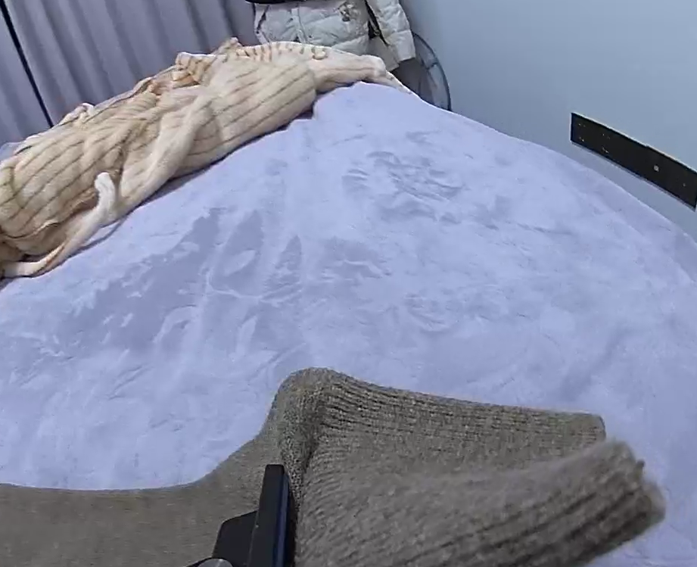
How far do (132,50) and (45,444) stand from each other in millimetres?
1593

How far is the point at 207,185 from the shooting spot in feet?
1.617

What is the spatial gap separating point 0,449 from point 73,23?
1.600 m

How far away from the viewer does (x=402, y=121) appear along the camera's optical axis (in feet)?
1.571

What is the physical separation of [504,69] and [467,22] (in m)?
0.206

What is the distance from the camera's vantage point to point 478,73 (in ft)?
4.561

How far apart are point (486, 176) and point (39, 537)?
0.406 m

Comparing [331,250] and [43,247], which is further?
[43,247]

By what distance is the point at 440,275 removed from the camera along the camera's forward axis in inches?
11.26

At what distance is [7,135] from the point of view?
1307 mm

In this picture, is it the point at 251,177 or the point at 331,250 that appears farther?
the point at 251,177

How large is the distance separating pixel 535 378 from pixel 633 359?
57 millimetres

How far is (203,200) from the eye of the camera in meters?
0.460

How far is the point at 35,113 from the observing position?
1.329 m

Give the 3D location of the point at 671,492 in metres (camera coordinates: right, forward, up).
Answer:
(0.145, 0.152, -0.082)

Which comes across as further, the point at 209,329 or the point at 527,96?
the point at 527,96

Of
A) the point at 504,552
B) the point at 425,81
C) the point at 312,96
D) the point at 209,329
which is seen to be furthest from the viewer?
the point at 425,81

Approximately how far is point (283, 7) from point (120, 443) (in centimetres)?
161.7

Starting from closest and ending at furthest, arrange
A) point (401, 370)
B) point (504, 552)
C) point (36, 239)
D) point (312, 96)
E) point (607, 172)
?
1. point (504, 552)
2. point (401, 370)
3. point (36, 239)
4. point (312, 96)
5. point (607, 172)

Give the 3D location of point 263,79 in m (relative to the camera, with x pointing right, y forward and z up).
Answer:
(-0.103, 0.567, 0.273)

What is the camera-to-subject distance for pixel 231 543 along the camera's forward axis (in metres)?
0.084

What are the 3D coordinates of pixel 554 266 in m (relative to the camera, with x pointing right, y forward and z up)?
(0.128, 0.272, 0.015)

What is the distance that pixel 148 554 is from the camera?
0.184 metres
